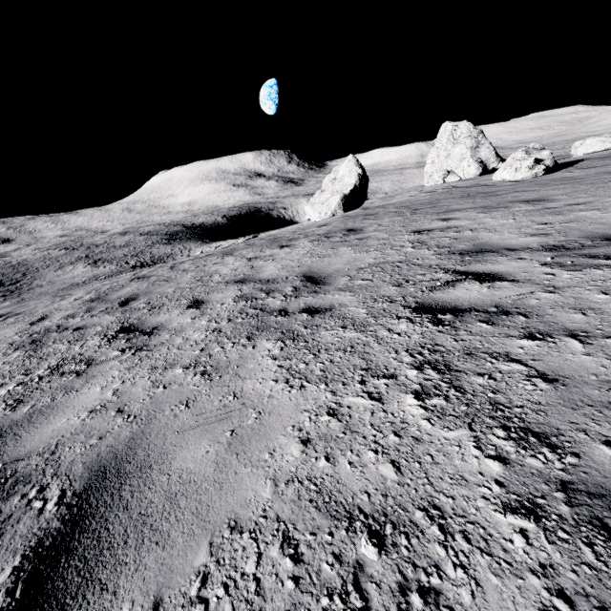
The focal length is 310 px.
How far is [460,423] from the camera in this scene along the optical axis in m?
1.65

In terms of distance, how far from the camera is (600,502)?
1165mm

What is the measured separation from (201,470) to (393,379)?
4.34 ft

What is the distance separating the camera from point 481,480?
1337 millimetres

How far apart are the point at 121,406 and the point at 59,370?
1649 millimetres

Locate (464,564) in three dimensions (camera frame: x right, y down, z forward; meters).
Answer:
(0.56, 0.91, 1.07)

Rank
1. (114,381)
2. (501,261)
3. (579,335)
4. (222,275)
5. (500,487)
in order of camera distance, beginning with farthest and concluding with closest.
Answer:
(222,275)
(501,261)
(114,381)
(579,335)
(500,487)

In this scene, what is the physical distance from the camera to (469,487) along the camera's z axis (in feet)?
4.33

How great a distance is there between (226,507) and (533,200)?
8673 mm

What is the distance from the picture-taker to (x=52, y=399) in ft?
9.31

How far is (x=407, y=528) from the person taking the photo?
4.00 feet

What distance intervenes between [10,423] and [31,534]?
1.56 meters

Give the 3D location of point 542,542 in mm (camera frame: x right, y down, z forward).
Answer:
(843, 843, 1086)

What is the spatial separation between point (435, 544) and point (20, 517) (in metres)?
2.08

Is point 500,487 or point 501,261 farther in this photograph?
point 501,261

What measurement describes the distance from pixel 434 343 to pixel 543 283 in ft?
5.19

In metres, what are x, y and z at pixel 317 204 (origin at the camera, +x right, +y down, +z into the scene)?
(1.23, -10.41, 31.58)

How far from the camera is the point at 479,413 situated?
66.3 inches

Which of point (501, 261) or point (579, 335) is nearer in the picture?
point (579, 335)

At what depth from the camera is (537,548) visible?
1.07m

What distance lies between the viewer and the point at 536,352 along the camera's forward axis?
6.81 feet

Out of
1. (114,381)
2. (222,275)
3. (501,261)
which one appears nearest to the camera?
(114,381)
